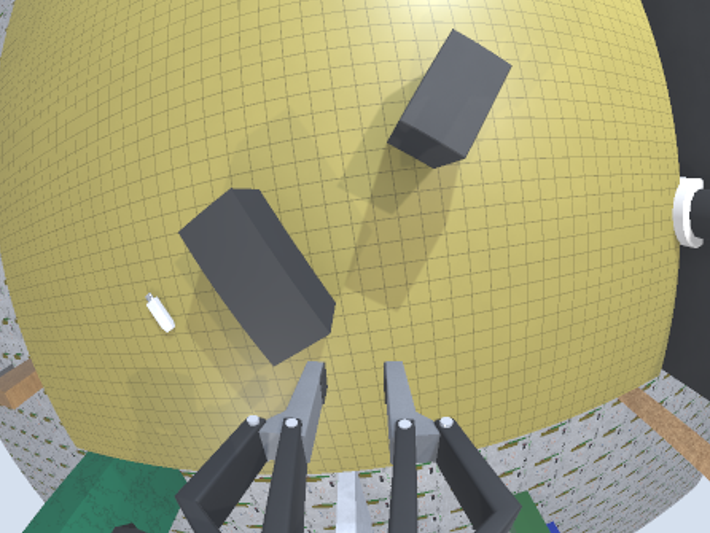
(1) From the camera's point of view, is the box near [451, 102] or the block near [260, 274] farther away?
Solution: the block
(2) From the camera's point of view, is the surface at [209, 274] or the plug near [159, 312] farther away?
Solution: the plug near [159, 312]
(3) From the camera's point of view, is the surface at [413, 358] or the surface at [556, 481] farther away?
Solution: the surface at [556, 481]
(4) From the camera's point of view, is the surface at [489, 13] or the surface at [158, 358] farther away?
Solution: the surface at [158, 358]
